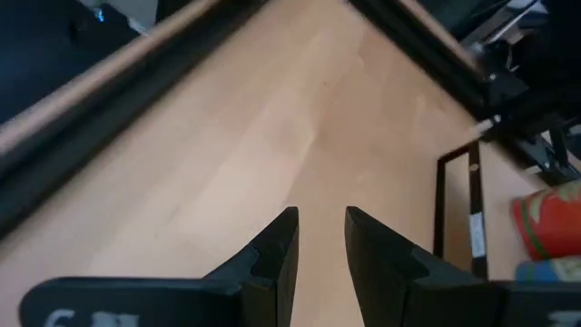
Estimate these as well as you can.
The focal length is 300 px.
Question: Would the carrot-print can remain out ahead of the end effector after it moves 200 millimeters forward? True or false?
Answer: false

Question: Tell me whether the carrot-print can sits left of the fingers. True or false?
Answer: false

